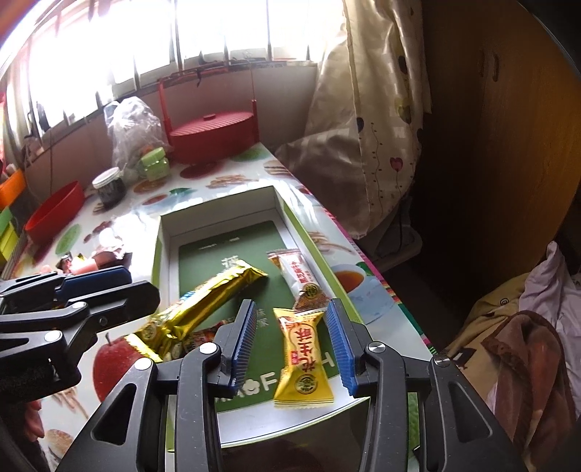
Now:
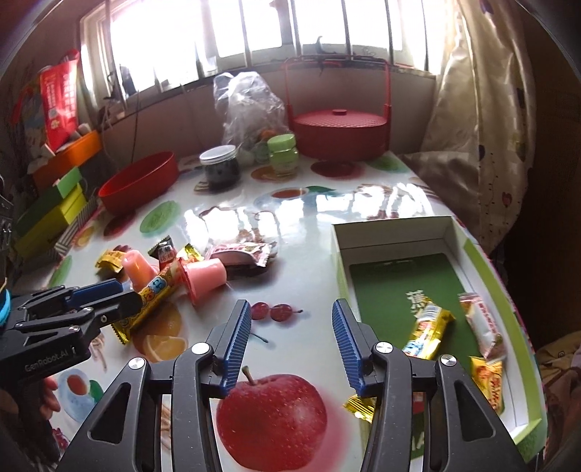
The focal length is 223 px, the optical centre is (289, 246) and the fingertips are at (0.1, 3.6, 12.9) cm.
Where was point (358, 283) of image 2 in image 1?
[183, 258]
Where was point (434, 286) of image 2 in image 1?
[255, 249]
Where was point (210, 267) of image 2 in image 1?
[87, 265]
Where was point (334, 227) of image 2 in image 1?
[161, 218]
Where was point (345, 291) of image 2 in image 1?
[160, 266]
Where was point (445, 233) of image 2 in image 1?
[274, 202]
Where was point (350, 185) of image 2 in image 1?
[206, 181]
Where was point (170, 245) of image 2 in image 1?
[70, 258]
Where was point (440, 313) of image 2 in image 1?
[238, 270]
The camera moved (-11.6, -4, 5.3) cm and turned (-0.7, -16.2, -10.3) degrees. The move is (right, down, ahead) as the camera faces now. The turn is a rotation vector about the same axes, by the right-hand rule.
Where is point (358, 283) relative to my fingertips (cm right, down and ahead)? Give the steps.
In image 1: (183, 258)
Lens distortion: too large to triangulate
Depth ~ 20.4 cm
Right of the camera ~ 6.6 cm
Down from the camera ~ 3.4 cm
Offset = (right, down, depth) - fingertips = (6.6, 3.4, 20.4) - (0.1, 3.6, 12.9) = (6.5, -0.2, 7.5) cm
Is that point where the fingertips would close? no
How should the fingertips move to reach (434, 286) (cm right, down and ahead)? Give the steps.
In image 1: (255, 249)
Lens distortion: too large to triangulate
Depth ~ 18.6 cm
Right of the camera ~ 14.5 cm
Down from the camera ~ 4.0 cm
Offset = (right, down, depth) - fingertips = (14.5, 4.0, 18.6) - (0.1, 3.6, 12.9) = (14.4, 0.4, 5.7) cm
Is that point where the fingertips would close? no
